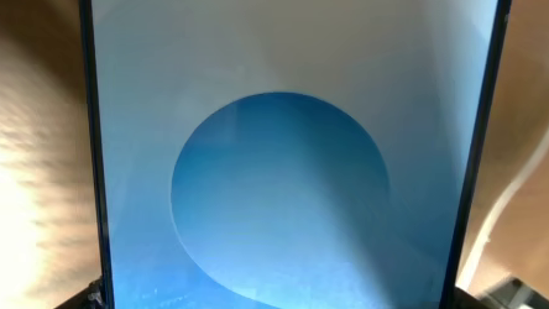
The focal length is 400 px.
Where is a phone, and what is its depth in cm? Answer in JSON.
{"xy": [293, 62], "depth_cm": 7.2}
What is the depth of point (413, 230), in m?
0.08
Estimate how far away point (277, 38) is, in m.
0.07
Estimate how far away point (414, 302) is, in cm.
8.6
